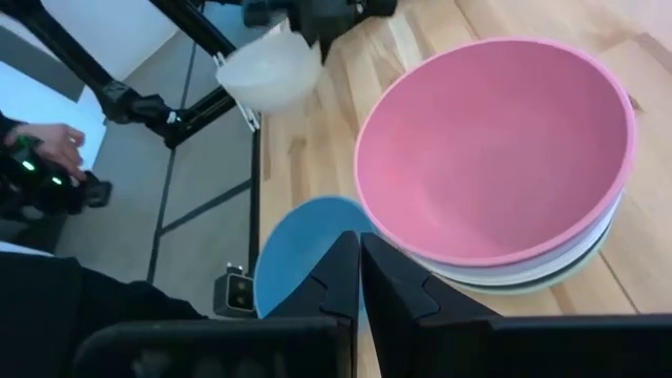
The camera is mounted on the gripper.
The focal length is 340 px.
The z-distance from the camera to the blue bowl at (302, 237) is 0.39 meters.
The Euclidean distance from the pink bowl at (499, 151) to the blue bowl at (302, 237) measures 0.23 meters.
